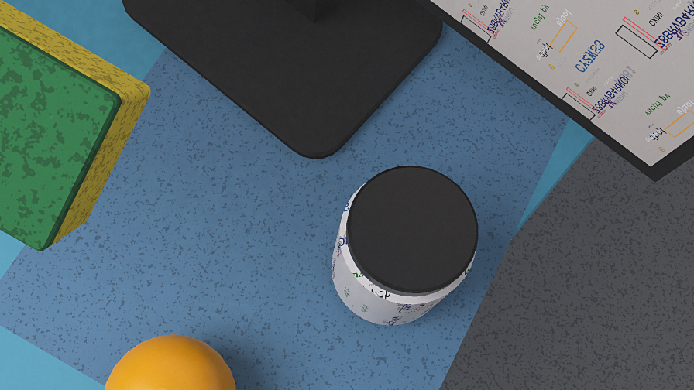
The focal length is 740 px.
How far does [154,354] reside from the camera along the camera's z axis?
0.443 m

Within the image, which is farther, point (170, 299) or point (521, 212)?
point (521, 212)

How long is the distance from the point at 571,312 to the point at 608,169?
30.5 cm

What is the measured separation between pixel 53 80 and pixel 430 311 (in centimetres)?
35.0

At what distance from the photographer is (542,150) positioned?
0.578 metres

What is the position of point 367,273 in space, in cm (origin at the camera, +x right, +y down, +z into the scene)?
(1.2, 4.5, 41.9)

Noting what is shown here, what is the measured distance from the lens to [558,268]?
1.410 meters

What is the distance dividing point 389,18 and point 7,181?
395mm

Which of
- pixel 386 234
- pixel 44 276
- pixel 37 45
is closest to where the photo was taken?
pixel 37 45

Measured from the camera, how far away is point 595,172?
147.7cm

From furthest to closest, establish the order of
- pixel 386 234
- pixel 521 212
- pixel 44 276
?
pixel 521 212, pixel 44 276, pixel 386 234

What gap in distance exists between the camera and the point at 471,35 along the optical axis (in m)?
0.434

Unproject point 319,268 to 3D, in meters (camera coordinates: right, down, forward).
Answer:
(-0.020, 0.054, 0.536)

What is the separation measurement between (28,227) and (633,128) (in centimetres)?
30.3

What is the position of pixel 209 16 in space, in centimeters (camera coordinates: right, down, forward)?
(-10.8, -14.1, 58.0)

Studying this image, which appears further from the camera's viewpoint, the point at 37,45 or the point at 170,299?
the point at 170,299

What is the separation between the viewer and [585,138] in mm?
584

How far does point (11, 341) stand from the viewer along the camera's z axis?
0.505 metres

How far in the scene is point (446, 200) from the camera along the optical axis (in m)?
0.434

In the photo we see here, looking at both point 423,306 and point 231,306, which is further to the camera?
point 231,306

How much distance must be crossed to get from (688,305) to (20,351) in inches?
49.70

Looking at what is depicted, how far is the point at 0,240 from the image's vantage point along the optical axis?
525 millimetres

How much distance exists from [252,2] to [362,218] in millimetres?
246
